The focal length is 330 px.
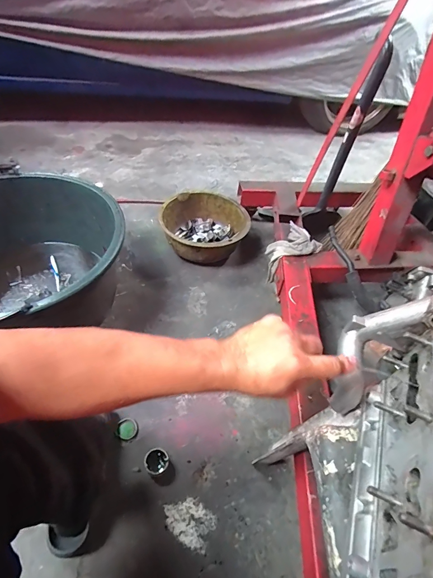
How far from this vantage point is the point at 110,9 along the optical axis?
139.6cm

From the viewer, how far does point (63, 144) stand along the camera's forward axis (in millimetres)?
1743

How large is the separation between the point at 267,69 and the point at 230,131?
37.4cm

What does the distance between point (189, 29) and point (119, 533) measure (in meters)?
1.86

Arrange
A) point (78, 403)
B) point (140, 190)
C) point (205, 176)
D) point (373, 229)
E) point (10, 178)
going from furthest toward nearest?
1. point (205, 176)
2. point (140, 190)
3. point (10, 178)
4. point (373, 229)
5. point (78, 403)

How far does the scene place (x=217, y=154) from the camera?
5.736ft

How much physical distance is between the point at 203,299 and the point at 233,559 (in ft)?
2.21

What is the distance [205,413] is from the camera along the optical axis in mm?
843

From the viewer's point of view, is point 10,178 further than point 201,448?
Yes

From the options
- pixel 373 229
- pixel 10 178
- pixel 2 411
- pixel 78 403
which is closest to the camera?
pixel 2 411

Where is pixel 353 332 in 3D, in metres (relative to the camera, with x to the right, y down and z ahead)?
(0.179, 0.057, 0.435)

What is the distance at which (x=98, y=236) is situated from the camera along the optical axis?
3.763 ft

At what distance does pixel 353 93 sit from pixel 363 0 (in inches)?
44.57

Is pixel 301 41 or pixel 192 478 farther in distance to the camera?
pixel 301 41

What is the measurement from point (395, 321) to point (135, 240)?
104.1 centimetres

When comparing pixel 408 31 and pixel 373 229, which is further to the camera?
pixel 408 31

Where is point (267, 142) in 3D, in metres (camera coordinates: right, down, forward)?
(0.298, -0.853, 1.939)

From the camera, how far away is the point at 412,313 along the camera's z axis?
381 mm

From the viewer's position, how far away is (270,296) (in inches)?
40.64

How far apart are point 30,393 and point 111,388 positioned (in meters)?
0.07

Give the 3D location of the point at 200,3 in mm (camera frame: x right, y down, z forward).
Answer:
(-68, -1211, 1411)

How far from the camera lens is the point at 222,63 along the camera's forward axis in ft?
5.61

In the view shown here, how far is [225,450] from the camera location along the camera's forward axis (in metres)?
0.79
